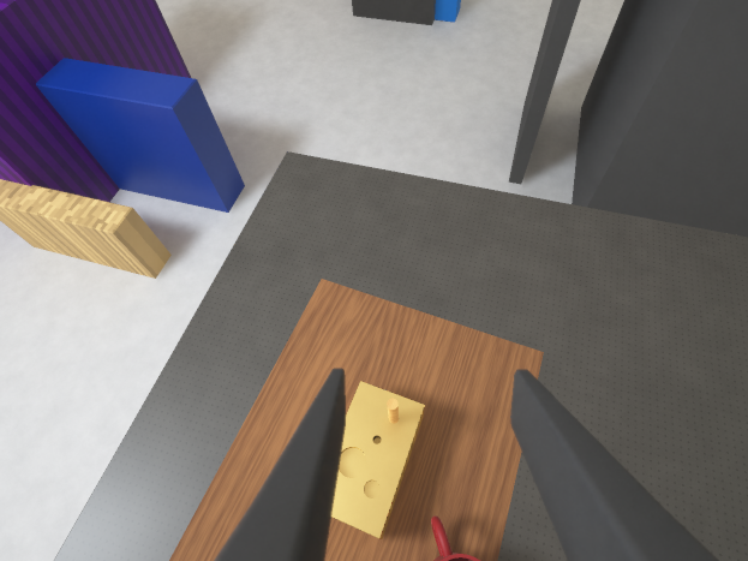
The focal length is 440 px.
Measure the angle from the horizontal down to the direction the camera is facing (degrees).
59
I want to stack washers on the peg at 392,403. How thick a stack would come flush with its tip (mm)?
62
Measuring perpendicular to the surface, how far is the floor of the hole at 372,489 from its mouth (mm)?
6
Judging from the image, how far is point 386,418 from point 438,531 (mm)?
126
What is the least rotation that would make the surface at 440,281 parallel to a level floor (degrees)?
0
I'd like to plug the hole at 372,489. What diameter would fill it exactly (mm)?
18
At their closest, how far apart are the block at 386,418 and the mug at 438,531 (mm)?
44
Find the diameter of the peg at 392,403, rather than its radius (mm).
12
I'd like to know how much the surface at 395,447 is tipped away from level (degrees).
0
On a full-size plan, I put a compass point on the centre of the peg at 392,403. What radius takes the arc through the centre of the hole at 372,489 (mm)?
78
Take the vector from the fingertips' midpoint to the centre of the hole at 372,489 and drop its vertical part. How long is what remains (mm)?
45
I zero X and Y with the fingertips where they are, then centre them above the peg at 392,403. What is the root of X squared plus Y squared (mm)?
92
